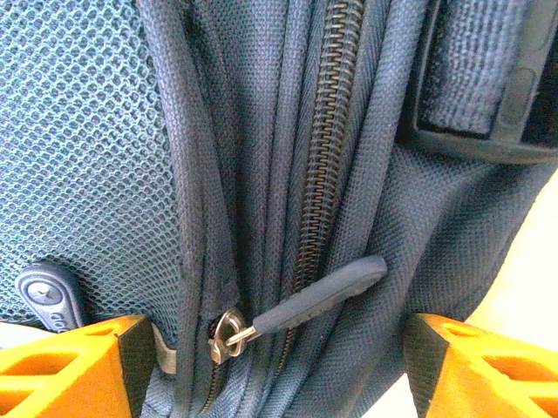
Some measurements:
Q1. How far from the camera would you say the spot at pixel 286,175 is? In inches, please.
A1. 3.1

Q2. the depth at the spot at pixel 424,340? In inches, please.
A2. 3.2

Q3. Is the spot at pixel 324,77 nearer than 4 inches to the camera or not? Reply YES or NO.
A3. YES

Q4. So how far is the spot at pixel 214,50 from the spot at pixel 324,77? In inches, please.
A4. 0.9

Q5. Find out if the spot at pixel 241,111 is farther than 1.8 inches from the camera
Reply YES or NO.
A5. YES

